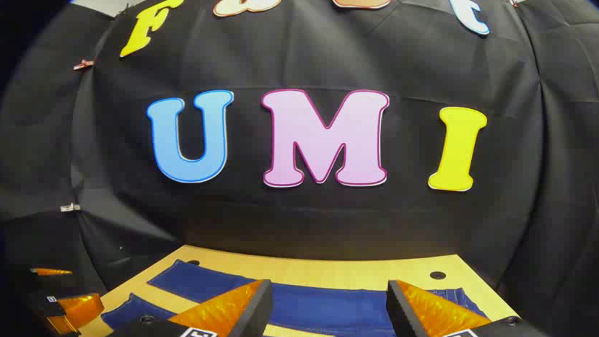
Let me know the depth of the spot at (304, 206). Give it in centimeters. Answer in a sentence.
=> The range from the camera to the spot at (304, 206) is 65.7 centimeters.
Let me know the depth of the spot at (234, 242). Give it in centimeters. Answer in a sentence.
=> The range from the camera to the spot at (234, 242) is 72.5 centimeters.
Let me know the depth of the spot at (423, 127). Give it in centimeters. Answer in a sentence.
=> The range from the camera to the spot at (423, 127) is 56.0 centimeters.
